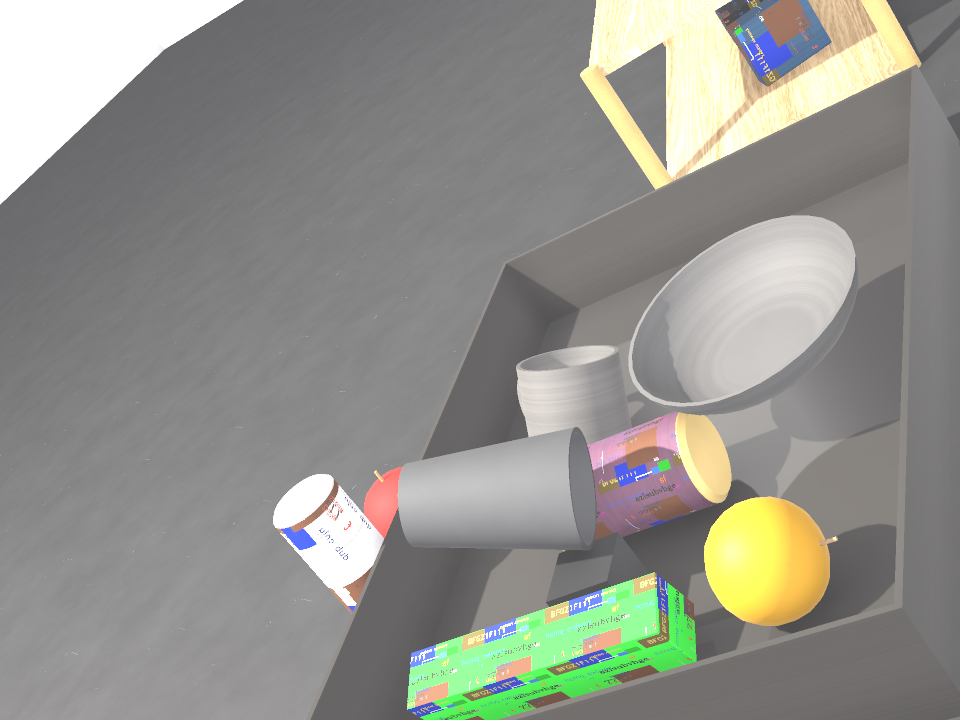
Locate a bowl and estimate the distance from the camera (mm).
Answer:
(746, 317), 1038 mm

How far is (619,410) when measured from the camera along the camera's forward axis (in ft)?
3.515

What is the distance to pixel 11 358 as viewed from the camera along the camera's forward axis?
2706 mm

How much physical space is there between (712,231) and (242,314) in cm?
90.7

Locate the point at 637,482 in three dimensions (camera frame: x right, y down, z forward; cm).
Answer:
(10.2, 7.9, 97.5)

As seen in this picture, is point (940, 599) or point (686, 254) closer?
point (940, 599)

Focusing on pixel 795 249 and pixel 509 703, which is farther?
pixel 795 249

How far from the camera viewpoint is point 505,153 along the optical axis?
1898 mm

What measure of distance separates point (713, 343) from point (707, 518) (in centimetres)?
12.7

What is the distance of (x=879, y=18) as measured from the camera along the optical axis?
1.334 meters

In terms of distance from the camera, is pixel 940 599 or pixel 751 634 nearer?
pixel 940 599

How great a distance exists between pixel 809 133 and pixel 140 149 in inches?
109.66

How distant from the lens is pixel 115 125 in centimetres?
441.1

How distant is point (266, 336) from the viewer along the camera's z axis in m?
1.892

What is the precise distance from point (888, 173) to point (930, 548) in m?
0.527

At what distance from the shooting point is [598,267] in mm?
1343

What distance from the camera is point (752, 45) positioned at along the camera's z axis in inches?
58.32

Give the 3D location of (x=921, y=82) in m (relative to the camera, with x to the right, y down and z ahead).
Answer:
(0.339, -0.213, 1.160)
